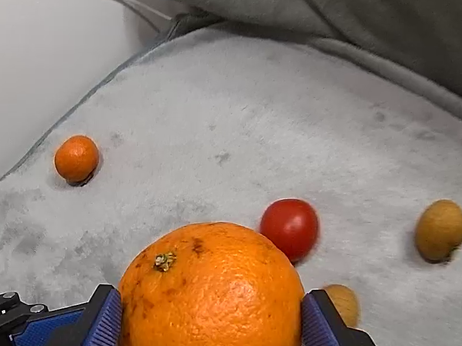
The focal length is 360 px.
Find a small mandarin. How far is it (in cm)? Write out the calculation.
Pixel: (76, 157)
Edge pixels: (60, 177), (95, 142)
Apparent size = sqrt((95 - 60)^2 + (177 - 142)^2) = 49 px
Physical size: about 3.8 cm
Distance = focal length * physical size / apparent size = 360 * 3.8 / 49 = 27.9 cm
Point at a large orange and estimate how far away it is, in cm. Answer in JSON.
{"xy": [211, 310], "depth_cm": 10.3}
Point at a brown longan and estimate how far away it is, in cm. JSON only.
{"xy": [441, 229], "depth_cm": 14.7}
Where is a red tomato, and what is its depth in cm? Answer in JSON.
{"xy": [289, 228], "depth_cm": 17.5}
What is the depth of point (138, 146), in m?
0.277
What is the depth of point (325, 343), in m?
0.092
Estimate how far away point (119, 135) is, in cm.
29.4
